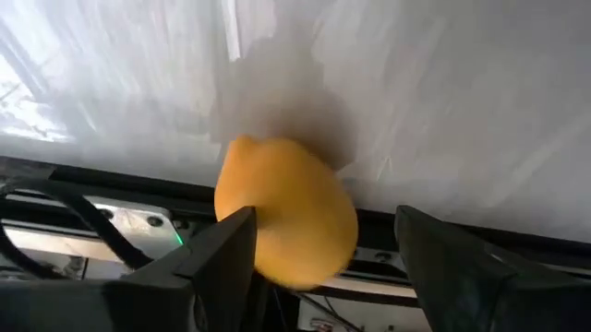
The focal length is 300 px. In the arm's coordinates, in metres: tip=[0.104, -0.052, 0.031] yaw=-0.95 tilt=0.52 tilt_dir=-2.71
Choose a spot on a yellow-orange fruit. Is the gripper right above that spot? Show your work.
Yellow-orange fruit: pixel (287, 212)
Spot straight below the gripper: (328, 184)
Offset right in the image ~ -0.015 m
Offset up in the image ~ -0.003 m
Image right, in the arm's axes = (cos(yaw), sin(yaw)) = (cos(-0.95), sin(-0.95)) = (0.582, -0.813)
Image up, in the arm's axes = (-sin(yaw), cos(yaw)) = (0.813, 0.582)
Move = offset right * image right + offset up * image up = -0.015 * (0.582, -0.813) + (-0.003) * (0.813, 0.582) = (-0.011, 0.010) m
Goal = tip + move = (0.104, -0.052) + (-0.011, 0.010) = (0.093, -0.042) m
Length of the move = sqrt((-0.011)**2 + 0.010**2) = 0.015 m
Lined up (within 0.02 m)? 0.015 < 0.02, so yes
